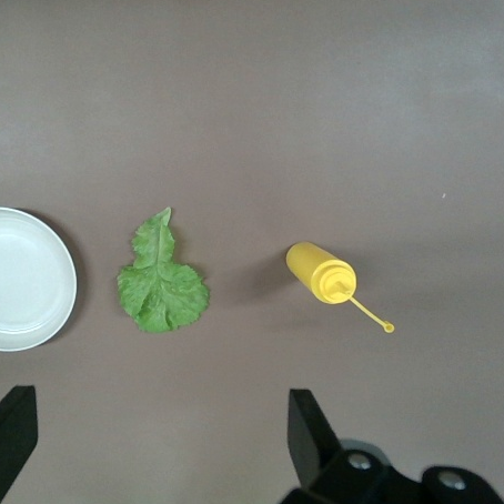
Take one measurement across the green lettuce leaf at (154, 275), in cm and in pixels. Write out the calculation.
True size ≈ 13.9 cm
Opposite edges: (135, 235), (178, 326)
Apparent size = sqrt((178 - 135)^2 + (326 - 235)^2) = 101 px
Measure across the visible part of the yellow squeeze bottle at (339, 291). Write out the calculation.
True size ≈ 4.0 cm
Opposite edges: (333, 303), (352, 270)
Apparent size = sqrt((352 - 333)^2 + (303 - 270)^2) = 38 px
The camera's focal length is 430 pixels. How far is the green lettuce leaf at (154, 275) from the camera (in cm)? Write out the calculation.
Depth = focal length * true size / apparent size = 430 * 13.9 / 101 = 59.2 cm
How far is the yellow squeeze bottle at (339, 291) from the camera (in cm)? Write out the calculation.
Depth = focal length * true size / apparent size = 430 * 4.0 / 38 = 45.3 cm
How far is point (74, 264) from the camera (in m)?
0.59
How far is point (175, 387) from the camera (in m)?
0.62
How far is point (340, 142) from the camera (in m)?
0.56
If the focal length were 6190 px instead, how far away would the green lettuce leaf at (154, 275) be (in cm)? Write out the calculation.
Depth = focal length * true size / apparent size = 6190 * 13.9 / 101 = 851.9 cm
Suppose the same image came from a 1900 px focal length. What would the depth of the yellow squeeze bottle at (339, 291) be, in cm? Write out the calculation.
Depth = focal length * true size / apparent size = 1900 * 4.0 / 38 = 200.0 cm
